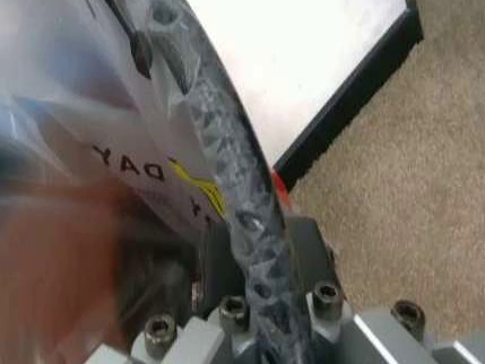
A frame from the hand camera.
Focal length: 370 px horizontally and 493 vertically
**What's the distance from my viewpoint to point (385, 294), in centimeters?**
42.8 cm

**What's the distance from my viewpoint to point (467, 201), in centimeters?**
42.6 cm

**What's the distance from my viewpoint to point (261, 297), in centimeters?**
8.6 cm

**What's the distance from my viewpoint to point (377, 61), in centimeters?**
52.9 cm

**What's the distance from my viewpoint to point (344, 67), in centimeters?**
51.5 cm

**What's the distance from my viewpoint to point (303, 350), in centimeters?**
8.6 cm

